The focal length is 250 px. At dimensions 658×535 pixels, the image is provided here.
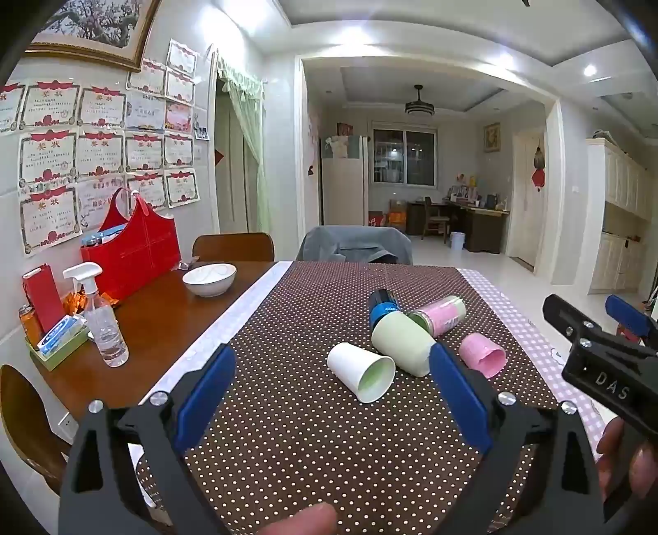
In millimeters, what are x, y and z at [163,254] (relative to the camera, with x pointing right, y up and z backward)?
(-655, 80, -836)

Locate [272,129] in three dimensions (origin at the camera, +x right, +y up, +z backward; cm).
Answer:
(-58.9, 146.2, -218.3)

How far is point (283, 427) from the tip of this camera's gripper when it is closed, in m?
0.239

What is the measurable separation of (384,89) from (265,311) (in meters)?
4.245

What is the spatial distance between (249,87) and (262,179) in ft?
3.040

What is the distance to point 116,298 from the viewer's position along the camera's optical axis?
602 mm

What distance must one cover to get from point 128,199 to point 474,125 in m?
5.813

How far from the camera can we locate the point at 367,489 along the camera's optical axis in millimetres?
200

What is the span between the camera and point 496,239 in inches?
138.91

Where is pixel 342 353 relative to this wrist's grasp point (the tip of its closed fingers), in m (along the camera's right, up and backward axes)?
(0.017, -0.081, -0.234)

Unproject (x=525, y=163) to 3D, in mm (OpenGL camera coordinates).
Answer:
(3091, 1782, -2841)

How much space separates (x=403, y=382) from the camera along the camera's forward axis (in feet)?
1.208

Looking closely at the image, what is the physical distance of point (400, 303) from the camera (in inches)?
24.30

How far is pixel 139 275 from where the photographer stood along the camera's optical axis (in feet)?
2.322

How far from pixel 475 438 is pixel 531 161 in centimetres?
439.9

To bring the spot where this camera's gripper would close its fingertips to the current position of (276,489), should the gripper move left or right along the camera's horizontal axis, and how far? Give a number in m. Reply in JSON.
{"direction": "left", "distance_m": 0.060}

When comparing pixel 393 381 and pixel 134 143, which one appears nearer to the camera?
pixel 393 381

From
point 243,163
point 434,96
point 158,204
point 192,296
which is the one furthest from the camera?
point 434,96

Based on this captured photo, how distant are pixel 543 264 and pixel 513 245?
101.1 cm

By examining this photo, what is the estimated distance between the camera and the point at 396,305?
1.598 feet

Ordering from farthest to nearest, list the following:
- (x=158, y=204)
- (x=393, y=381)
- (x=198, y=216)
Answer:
(x=198, y=216)
(x=158, y=204)
(x=393, y=381)

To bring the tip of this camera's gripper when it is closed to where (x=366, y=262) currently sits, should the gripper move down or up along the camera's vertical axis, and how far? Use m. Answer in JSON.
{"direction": "up", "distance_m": 0.091}

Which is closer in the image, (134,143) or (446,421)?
(446,421)

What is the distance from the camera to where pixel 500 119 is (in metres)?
3.075

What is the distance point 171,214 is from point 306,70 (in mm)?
2273

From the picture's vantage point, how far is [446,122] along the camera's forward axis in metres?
4.167

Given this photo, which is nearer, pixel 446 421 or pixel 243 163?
pixel 446 421
